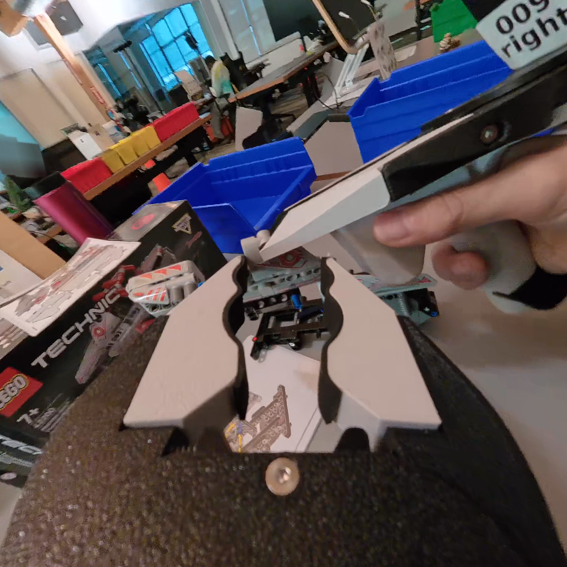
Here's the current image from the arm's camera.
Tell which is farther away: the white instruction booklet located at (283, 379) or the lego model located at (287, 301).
The white instruction booklet.
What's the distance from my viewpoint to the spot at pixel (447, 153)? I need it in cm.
10.1 centimeters.
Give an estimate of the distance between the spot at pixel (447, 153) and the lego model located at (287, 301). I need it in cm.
10.5 centimeters.
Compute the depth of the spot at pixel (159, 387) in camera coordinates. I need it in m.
0.070 meters.
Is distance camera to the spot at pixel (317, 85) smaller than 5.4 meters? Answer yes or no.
Yes.
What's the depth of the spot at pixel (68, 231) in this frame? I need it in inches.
17.8 inches.
